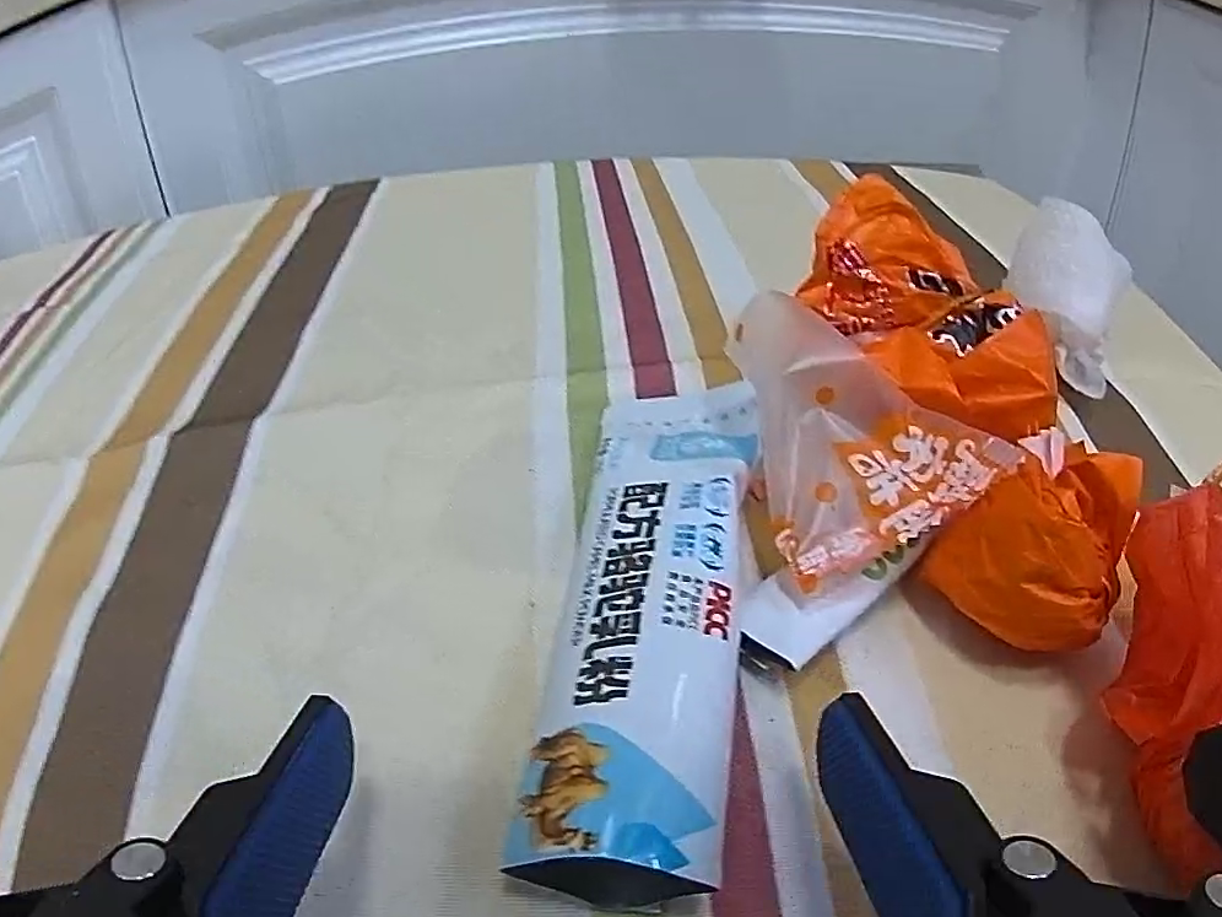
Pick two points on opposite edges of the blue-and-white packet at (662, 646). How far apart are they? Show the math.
Physical size ≈ 3.3 cm
Edges: (560, 637), (739, 653)
Size in pixels = √((739 − 560)² + (653 − 637)²) = 180 px
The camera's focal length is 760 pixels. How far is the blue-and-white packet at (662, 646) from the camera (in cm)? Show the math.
Distance from the camera = focal length × physical size / size in pixels = 760 × 3.3 / 180 = 13.9 cm
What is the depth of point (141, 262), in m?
0.335
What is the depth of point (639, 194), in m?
0.339
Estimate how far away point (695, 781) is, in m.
0.111
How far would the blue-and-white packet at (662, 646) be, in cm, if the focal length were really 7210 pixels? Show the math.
Distance from the camera = focal length × physical size / size in pixels = 7210 × 3.3 / 180 = 132.2 cm
